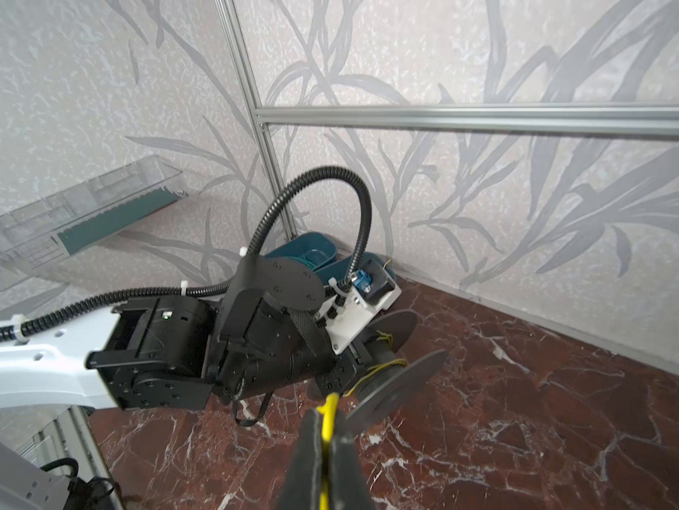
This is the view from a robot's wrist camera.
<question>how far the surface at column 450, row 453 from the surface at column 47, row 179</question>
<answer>The distance of the surface at column 450, row 453 from the surface at column 47, row 179 is about 0.857 metres.</answer>
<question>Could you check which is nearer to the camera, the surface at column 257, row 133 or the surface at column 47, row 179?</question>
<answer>In the depth comparison of the surface at column 257, row 133 and the surface at column 47, row 179, the closer one is the surface at column 47, row 179.</answer>
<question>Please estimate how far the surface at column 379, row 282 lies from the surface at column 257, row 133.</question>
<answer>A straight line from the surface at column 379, row 282 to the surface at column 257, row 133 would be 0.724 metres long.</answer>
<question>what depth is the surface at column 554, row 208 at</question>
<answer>The estimated depth of the surface at column 554, row 208 from the camera is 0.536 metres.</answer>
